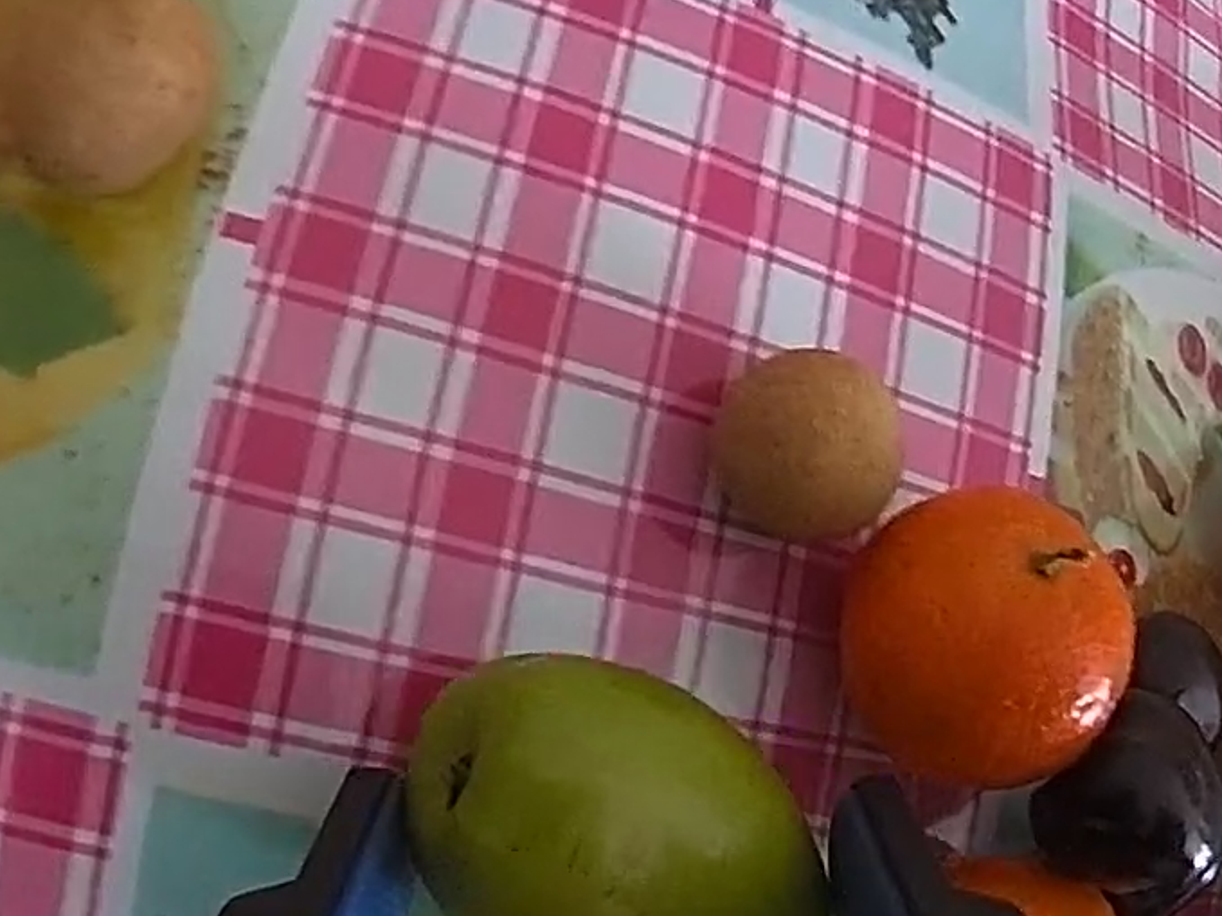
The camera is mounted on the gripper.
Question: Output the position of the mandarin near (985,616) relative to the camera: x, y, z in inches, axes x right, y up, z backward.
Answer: (1.8, -0.5, -5.1)

